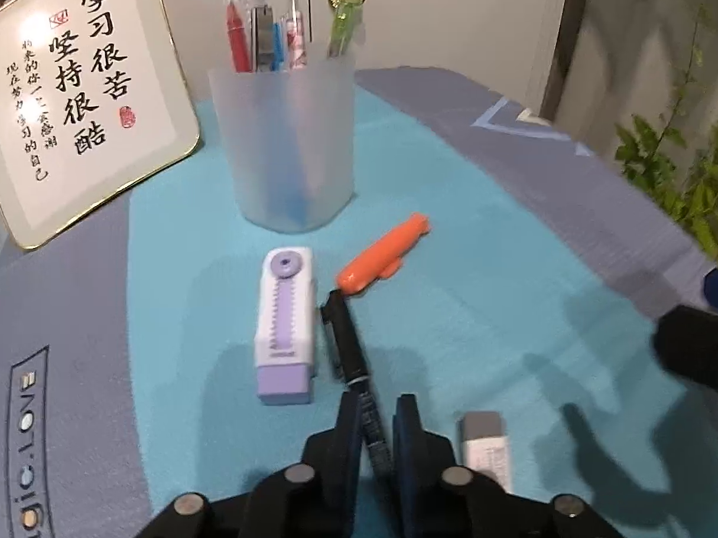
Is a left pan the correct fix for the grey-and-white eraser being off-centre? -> no
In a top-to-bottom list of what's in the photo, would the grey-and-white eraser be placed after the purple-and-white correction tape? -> yes
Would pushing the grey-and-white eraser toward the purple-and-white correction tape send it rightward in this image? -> no
